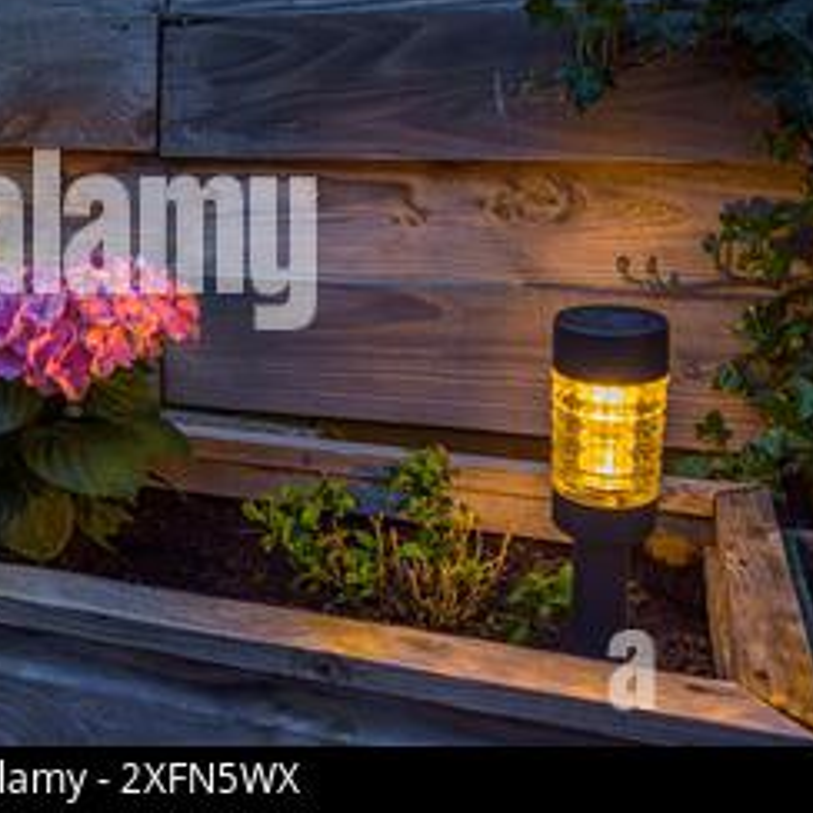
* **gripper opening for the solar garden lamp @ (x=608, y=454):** 0.3 ft
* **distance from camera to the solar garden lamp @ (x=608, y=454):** 5.5 ft
